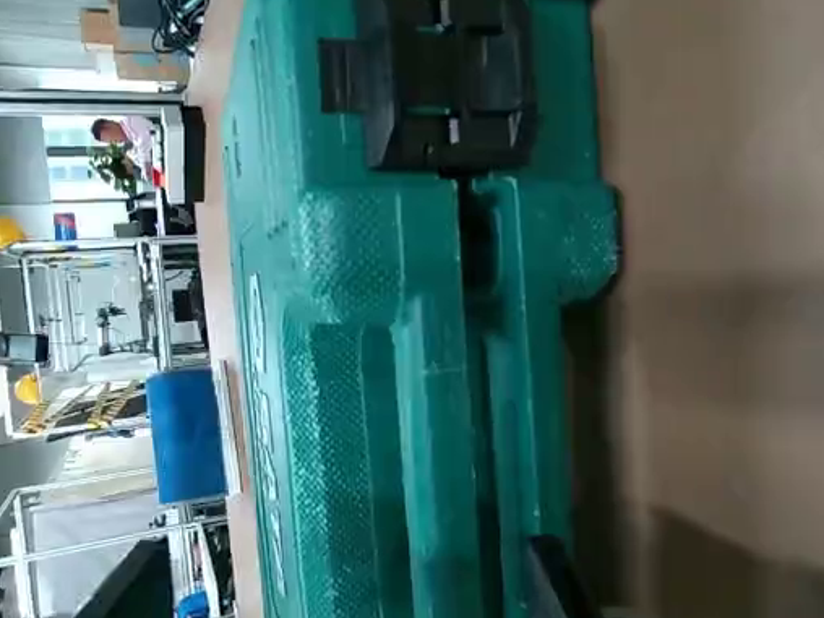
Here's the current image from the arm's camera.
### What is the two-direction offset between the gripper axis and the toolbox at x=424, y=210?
Right 17 mm / up 82 mm

